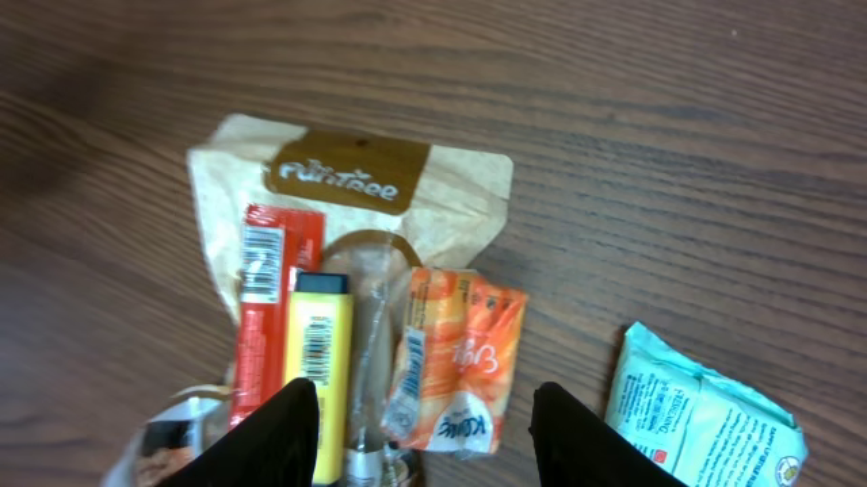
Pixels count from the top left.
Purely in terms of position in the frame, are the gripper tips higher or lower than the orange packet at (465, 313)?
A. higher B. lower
B.

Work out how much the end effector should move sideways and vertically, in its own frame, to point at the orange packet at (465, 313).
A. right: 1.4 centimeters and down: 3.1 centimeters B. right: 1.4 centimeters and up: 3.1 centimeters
A.

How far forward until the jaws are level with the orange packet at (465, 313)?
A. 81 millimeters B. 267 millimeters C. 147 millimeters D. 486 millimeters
A.

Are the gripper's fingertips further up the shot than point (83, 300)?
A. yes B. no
B.

